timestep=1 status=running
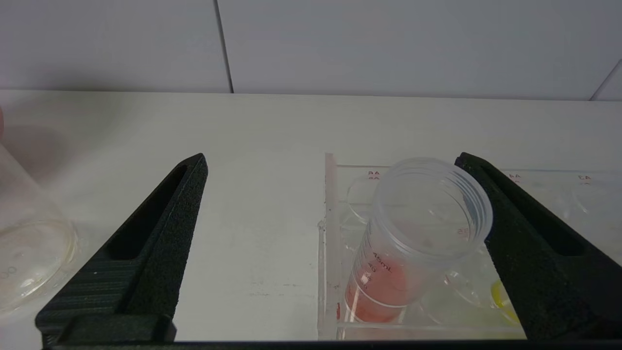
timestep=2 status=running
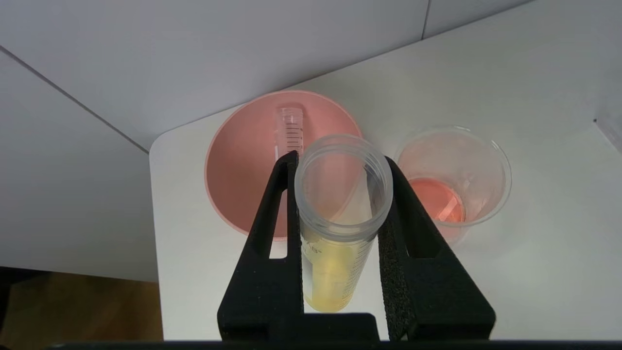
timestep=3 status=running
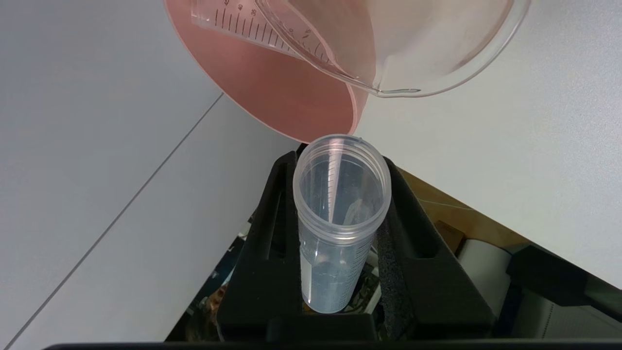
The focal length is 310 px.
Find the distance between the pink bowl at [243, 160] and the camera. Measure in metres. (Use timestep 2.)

0.34 meters

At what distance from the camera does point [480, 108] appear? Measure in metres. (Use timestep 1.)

0.34 meters

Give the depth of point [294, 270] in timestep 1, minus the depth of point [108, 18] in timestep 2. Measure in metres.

-0.05 meters

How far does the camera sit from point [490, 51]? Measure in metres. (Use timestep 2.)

0.38 meters

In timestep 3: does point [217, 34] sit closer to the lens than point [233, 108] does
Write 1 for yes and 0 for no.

1

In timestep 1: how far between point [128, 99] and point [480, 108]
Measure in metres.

0.38 meters

